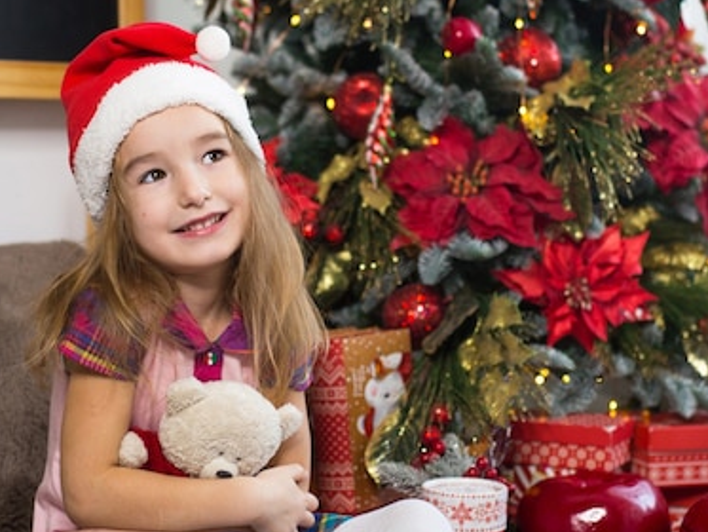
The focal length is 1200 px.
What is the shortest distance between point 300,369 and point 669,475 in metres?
0.69

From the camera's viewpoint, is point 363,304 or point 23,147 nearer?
point 363,304

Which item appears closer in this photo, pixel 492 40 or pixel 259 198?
pixel 259 198

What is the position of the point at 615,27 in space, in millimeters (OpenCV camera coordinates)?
(422, -383, 1933)

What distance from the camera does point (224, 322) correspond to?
1460mm

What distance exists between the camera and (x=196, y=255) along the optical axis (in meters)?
1.35

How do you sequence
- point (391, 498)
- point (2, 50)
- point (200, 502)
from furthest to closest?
point (2, 50), point (391, 498), point (200, 502)

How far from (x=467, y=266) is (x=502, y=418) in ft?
0.88

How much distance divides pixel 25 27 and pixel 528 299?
0.98 meters

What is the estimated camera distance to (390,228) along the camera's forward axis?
1801mm

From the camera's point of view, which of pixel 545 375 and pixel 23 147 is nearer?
pixel 545 375

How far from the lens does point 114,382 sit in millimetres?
1340

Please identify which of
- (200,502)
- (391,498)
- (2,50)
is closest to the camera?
(200,502)

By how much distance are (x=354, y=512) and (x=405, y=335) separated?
0.87 ft

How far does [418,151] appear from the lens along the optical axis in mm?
1798

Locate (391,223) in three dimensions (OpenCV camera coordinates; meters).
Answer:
(0.06, -0.06, 1.80)

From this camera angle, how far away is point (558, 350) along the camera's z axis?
1807 millimetres

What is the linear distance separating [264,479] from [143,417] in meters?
0.16

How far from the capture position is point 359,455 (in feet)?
5.48

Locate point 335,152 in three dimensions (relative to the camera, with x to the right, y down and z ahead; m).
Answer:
(-0.03, -0.18, 1.89)

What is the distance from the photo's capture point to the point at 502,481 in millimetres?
1652

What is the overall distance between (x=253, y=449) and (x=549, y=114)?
0.75m

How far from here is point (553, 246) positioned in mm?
1790
